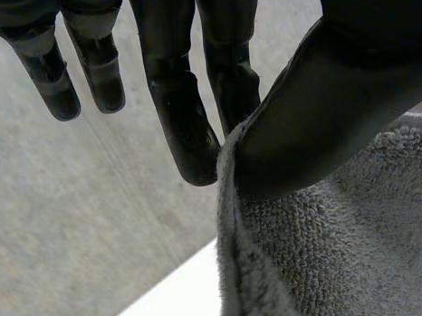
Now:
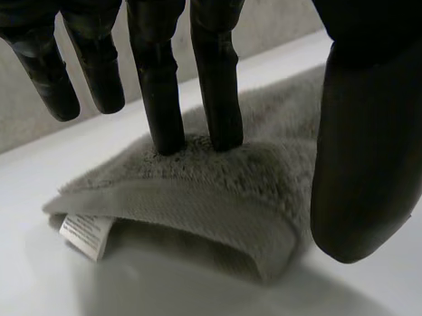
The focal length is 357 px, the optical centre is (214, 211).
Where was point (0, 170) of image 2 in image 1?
out of view
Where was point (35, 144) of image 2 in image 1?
[143, 304]
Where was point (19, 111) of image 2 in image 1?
[122, 279]
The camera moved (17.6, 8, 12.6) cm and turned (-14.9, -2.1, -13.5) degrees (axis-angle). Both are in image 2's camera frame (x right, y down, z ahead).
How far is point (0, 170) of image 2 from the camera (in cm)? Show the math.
Match in image 1: out of view, so can't triangulate
Estimated depth ≈ 51.2 cm
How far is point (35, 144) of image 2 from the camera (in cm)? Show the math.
Match in image 1: (143, 304)
Lens distortion: small
Without the rotation = (143, 304) rotated by (14.9, 2.1, 13.5) degrees = (150, 193)
Shift in x = 150 − 35 = 115 px
Pixels from centre = 150 − 214 = -64 px
Depth = (focal length × move right − pixels from centre × move ahead) / shift = (357 × 17.6 − (-64) × 12.6) / 115 = (6283.2 − (-806.4)) / 115 = 7089.6 / 115 = 61.6 cm
